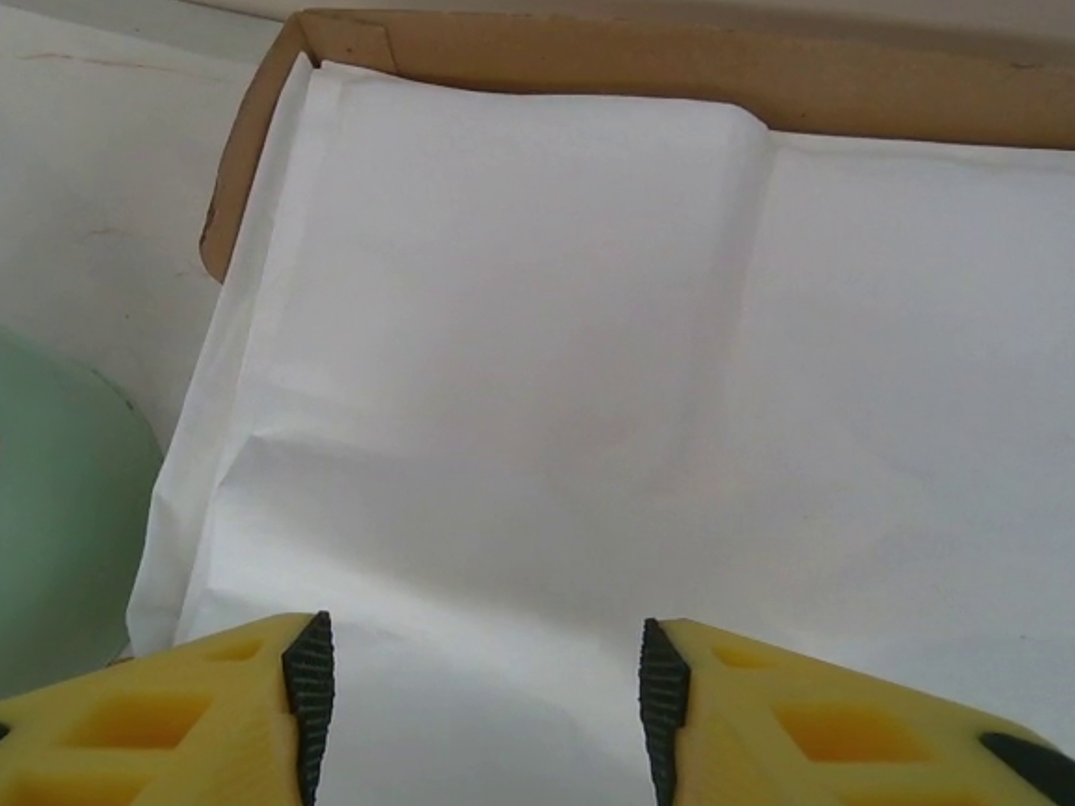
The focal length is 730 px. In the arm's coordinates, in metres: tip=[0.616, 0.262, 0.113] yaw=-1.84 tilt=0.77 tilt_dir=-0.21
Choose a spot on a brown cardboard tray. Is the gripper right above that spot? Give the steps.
Brown cardboard tray: at (629, 64)
Where the gripper would land: (500, 640)
Offset right in the image ≈ 0.030 m
Offset up in the image ≈ 0.122 m
Image right, in the arm's axes = (cos(yaw), sin(yaw)) = (cos(-1.84), sin(-1.84)) = (-0.266, -0.964)
Image up, in the arm's axes = (-sin(yaw), cos(yaw)) = (0.964, -0.266)
Move = offset right * image right + offset up * image up = 0.030 * (-0.266, -0.964) + 0.122 * (0.964, -0.266) = (0.110, -0.061) m
Goal = tip + move = (0.616, 0.262) + (0.110, -0.061) = (0.726, 0.201) m
Distance to move = sqrt(0.110^2 + (-0.061)^2) = 0.126 m
Lined up (within 0.02 m)? 0.126 >= 0.02, so no
